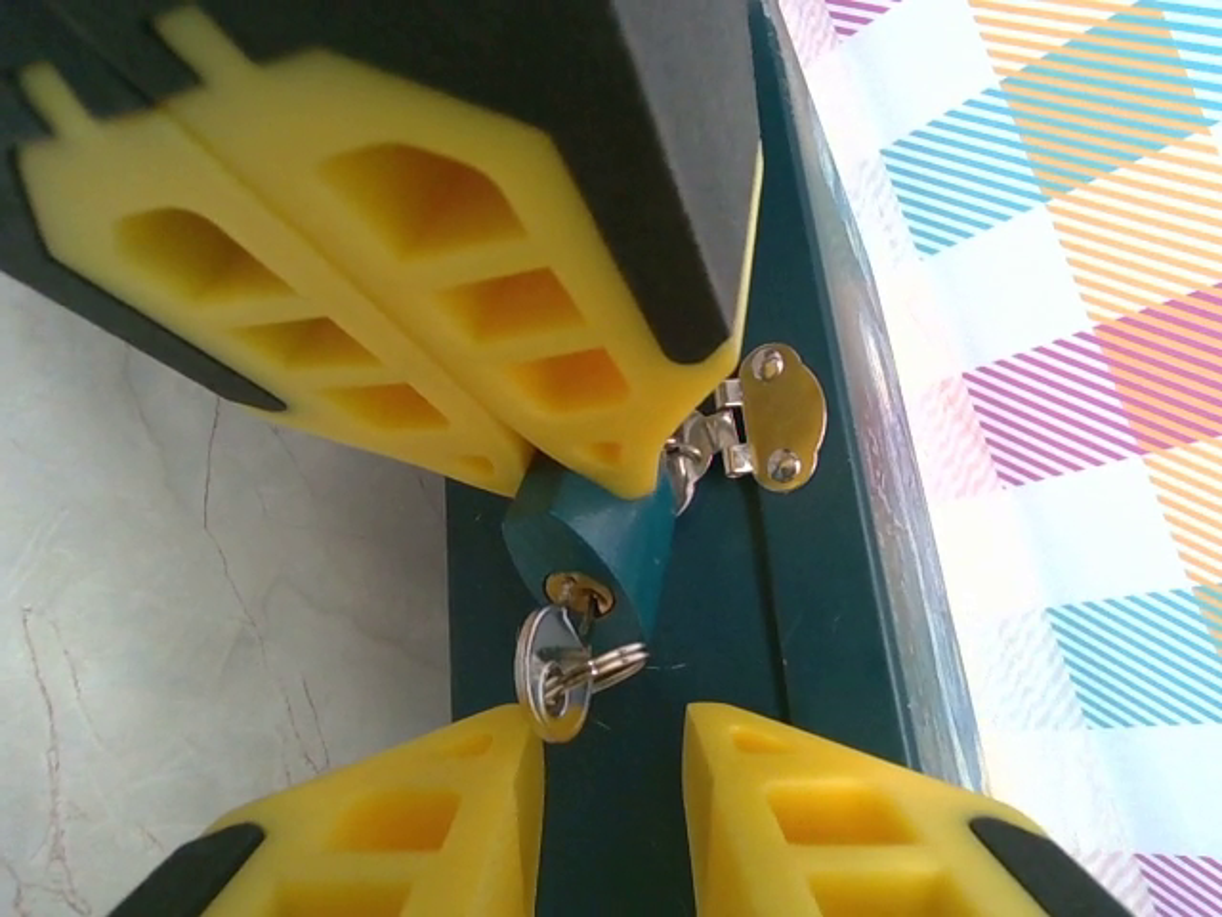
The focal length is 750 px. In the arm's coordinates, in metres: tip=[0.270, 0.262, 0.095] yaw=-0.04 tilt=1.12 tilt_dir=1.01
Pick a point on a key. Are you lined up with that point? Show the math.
Key: at (552, 667)
Where the gripper would land if lowered straight down: (305, 768)
Gap right in the image ≈ -0.012 m (as if seen from straight overhead; perspective puts the point's pixel right of the landing spot)
Gap up in the image ≈ 0.008 m
Image right, in the arm's axes = (cos(yaw), sin(yaw)) = (cos(-0.04), sin(-0.04)) = (0.999, -0.040)
Image up, in the arm's axes = (-sin(yaw), cos(yaw)) = (0.040, 0.999)
Move = gap right · image right + gap up · image up = -0.012 · (0.999, -0.040) + 0.008 · (0.040, 0.999) = (-0.012, 0.008) m
Target = tip + move = (0.270, 0.262) + (-0.012, 0.008) = (0.258, 0.270) m
Distance to move = √((-0.012)² + 0.008²) = 0.014 m
Lined up (within 0.02 m)? 0.014 < 0.02, so yes
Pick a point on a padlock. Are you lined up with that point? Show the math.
Padlock: at (596, 545)
Where the gripper would land if lowered straight down: (305, 768)
Gap right in the image ≈ -0.014 m (as if seen from straight overhead; perspective puts the point's pixel right of the landing spot)
Gap up in the image ≈ 0.019 m
Image right, in the arm's axes = (cos(yaw), sin(yaw)) = (cos(-0.04), sin(-0.04)) = (0.999, -0.040)
Image up, in the arm's axes = (-sin(yaw), cos(yaw)) = (0.040, 0.999)
Move = gap right · image right + gap up · image up = -0.014 · (0.999, -0.040) + 0.019 · (0.040, 0.999) = (-0.013, 0.020) m
Target = tip + move = (0.270, 0.262) + (-0.013, 0.020) = (0.257, 0.282) m
Distance to move = √((-0.013)² + 0.020²) = 0.024 m
Lined up (within 0.02 m)? 0.024 ≥ 0.02, so no
